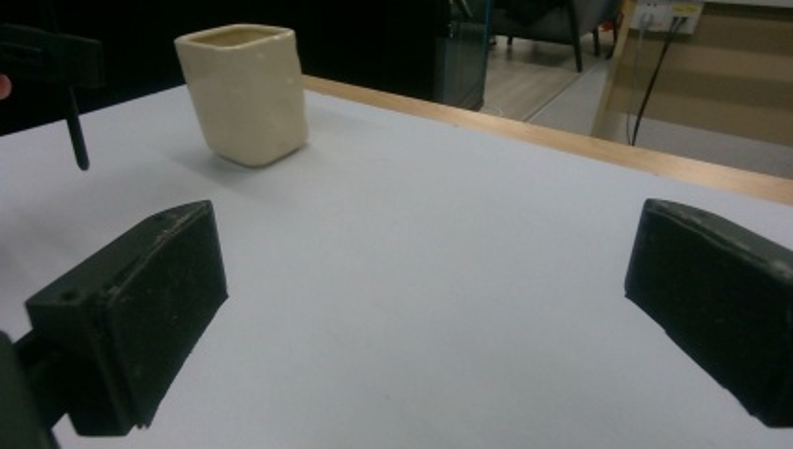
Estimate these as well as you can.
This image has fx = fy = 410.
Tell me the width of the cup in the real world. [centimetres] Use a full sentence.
The width across the cup works out to 10 centimetres.

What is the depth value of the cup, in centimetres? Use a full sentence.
Judging by eye, the cup is 32 centimetres from the camera.

